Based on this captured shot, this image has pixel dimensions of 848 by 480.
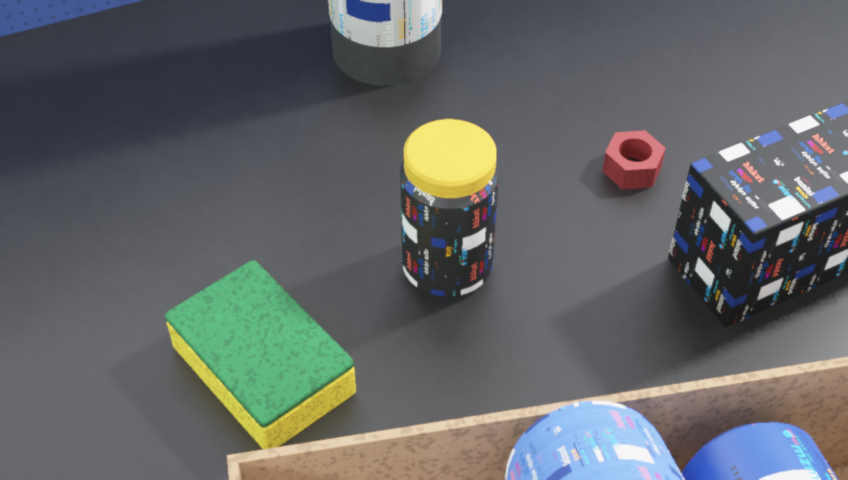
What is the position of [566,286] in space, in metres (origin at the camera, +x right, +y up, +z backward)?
(0.097, -0.032, -0.829)

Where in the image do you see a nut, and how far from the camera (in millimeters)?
(633,149), 902 millimeters

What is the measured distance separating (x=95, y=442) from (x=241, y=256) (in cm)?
16.7

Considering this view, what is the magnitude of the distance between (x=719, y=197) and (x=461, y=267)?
0.557 ft

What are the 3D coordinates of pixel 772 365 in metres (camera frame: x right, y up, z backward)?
(0.226, -0.081, -0.787)

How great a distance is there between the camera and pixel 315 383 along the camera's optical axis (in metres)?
0.737

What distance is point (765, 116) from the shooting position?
93.7cm

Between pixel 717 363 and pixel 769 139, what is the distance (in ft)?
0.488

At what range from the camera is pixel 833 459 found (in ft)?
2.376

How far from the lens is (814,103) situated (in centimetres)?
94.6

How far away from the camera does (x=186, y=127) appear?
36.60 inches

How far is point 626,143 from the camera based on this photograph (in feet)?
2.939

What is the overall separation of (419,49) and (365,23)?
52 millimetres

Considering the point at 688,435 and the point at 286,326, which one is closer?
the point at 688,435

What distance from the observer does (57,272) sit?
2.749 ft

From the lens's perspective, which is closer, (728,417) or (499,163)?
(728,417)

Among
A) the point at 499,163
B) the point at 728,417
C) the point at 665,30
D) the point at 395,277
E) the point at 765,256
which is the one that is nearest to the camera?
the point at 728,417

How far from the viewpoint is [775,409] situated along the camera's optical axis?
2.181ft
